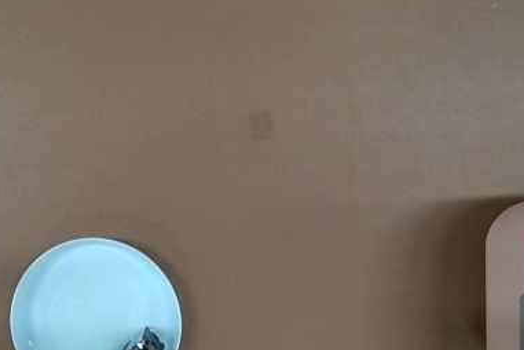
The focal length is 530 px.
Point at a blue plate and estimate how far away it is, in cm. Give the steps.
Position in the image: (90, 292)
Opposite edges: (10, 323), (180, 323)
Apparent size = 180 − 10 = 170 px
Actual size ≈ 18.4 cm
Depth = focal length × actual size ÷ apparent size = 530 × 18.4 ÷ 170 = 57.4 cm
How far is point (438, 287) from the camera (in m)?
0.569
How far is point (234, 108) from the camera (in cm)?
55.5
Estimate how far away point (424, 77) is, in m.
0.545
